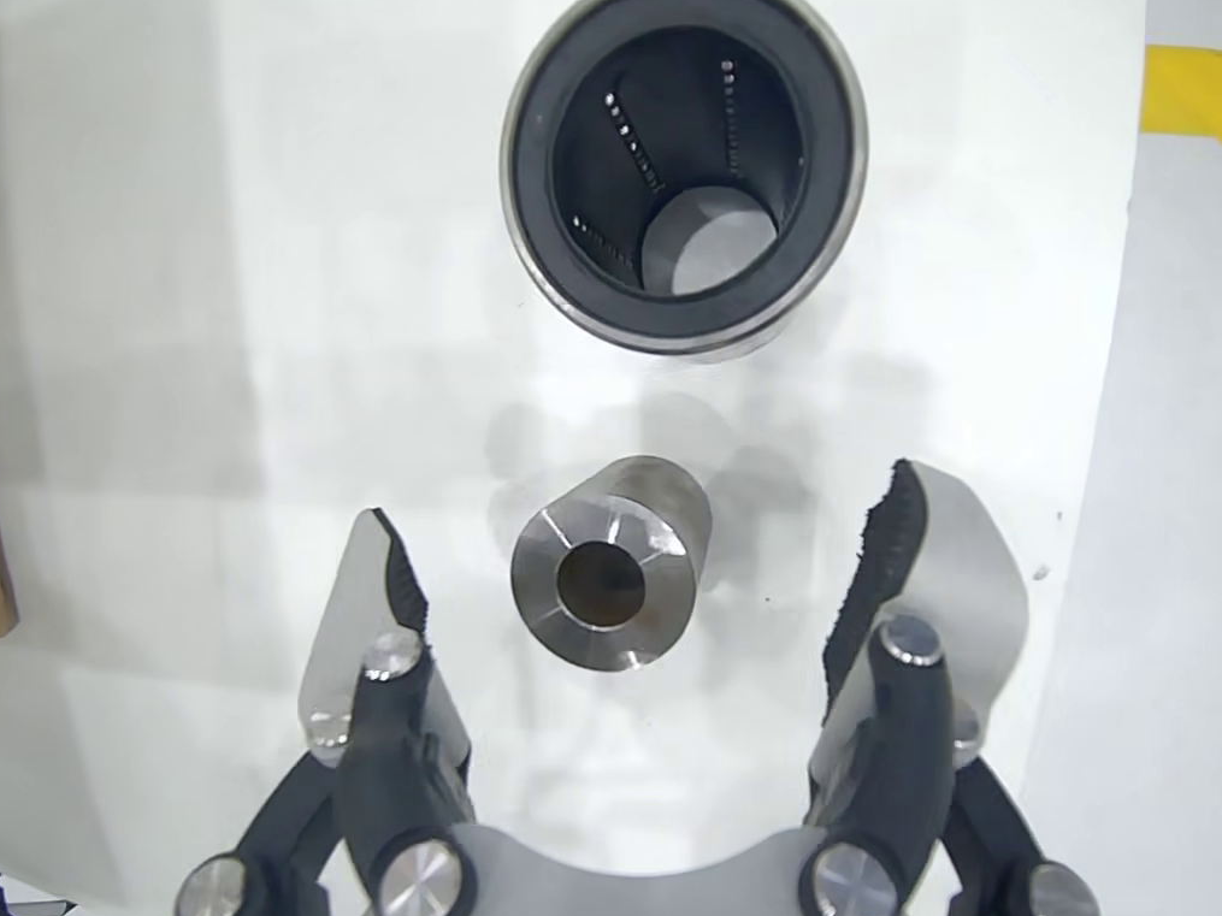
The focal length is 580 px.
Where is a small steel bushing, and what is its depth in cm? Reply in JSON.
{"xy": [609, 586], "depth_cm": 11.2}
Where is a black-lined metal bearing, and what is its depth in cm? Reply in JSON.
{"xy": [688, 164], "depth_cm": 12.2}
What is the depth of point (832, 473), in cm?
14.8
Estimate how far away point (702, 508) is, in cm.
14.6
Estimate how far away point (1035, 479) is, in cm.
13.9
